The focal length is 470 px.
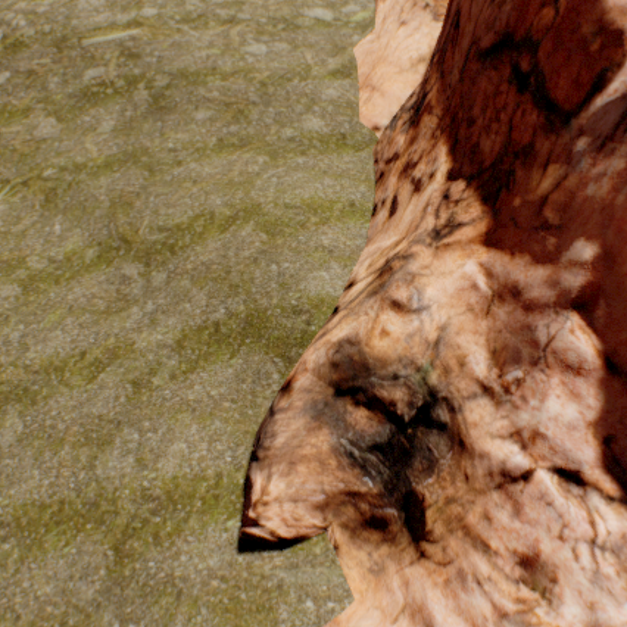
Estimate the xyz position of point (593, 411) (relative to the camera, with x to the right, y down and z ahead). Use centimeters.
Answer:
(307, 107, 481)

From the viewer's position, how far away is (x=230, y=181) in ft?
40.3

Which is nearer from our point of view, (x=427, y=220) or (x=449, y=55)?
(x=427, y=220)

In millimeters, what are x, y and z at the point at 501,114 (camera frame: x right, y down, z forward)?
(2767, -2922, 6624)

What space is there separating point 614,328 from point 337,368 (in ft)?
14.2

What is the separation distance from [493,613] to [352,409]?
338cm

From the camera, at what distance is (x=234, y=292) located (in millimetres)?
10260

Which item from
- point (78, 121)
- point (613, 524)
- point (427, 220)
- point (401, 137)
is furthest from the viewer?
point (78, 121)

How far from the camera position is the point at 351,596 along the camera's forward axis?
7.00 m

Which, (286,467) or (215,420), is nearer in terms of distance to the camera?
(286,467)

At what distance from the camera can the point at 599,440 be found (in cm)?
476

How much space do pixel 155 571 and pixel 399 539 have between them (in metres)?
4.04

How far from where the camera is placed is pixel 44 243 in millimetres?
13160

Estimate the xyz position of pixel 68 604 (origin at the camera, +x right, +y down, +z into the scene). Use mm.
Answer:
(-3975, 4795, 8283)

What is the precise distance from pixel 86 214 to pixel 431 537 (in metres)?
11.7

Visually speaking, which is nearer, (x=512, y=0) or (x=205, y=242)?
(x=512, y=0)

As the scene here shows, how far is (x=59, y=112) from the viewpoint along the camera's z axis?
1560cm

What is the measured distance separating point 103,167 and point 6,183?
10.4ft

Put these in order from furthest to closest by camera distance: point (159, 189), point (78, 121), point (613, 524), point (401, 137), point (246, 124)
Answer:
point (78, 121) → point (246, 124) → point (159, 189) → point (401, 137) → point (613, 524)

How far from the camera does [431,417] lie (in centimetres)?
662

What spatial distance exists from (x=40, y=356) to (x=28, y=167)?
667cm

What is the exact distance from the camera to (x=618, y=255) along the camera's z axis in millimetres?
4668

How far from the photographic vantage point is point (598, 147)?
4.96 m
